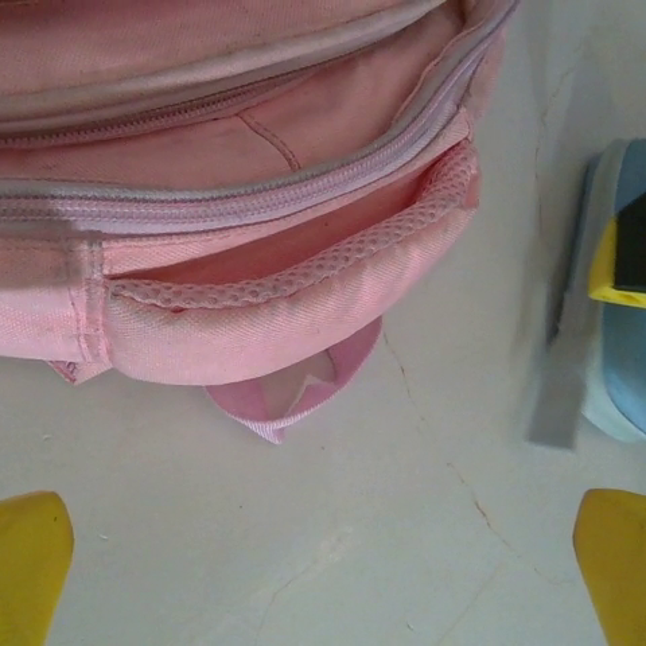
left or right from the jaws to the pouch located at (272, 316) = left
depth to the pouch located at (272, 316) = 13 centimeters
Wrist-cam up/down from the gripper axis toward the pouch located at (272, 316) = up
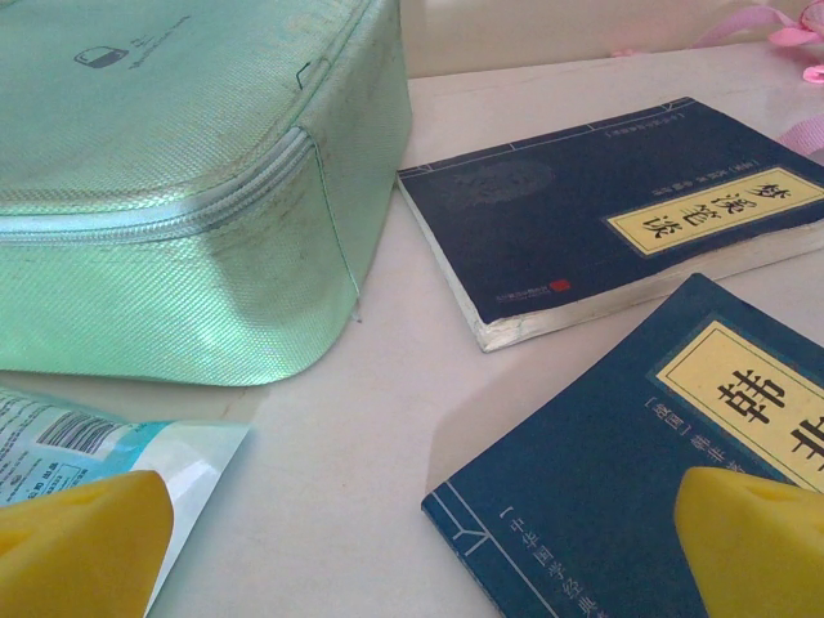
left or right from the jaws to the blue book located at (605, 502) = right
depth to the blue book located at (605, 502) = 15 centimeters
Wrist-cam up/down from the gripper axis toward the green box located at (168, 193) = up
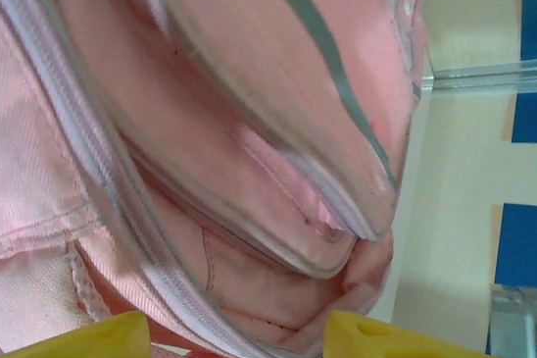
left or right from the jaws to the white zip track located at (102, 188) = left
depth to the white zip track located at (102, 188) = 10 centimeters
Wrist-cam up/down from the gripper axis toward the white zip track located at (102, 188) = up
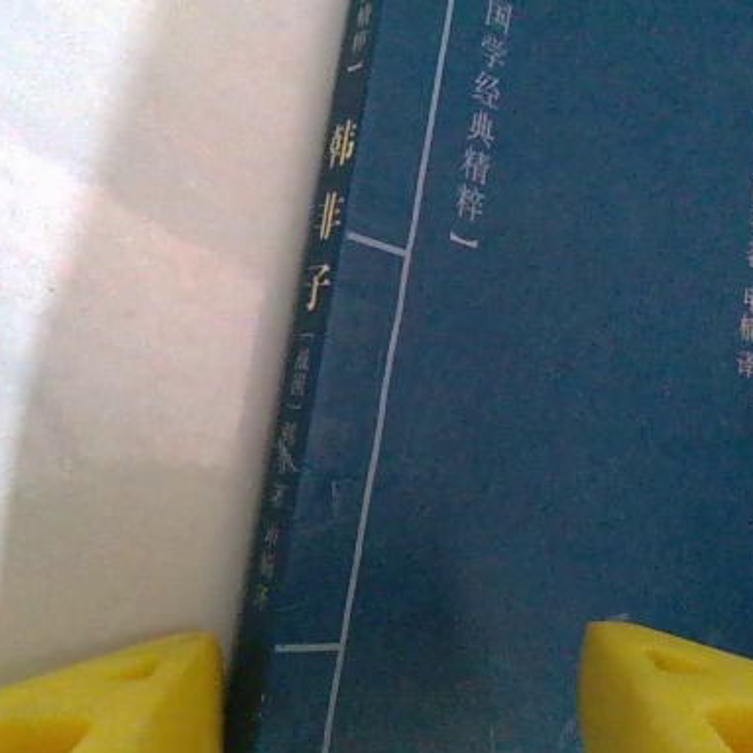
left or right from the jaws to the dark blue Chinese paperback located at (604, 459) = right
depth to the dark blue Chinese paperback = 11 centimeters
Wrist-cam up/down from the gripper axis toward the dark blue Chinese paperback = up
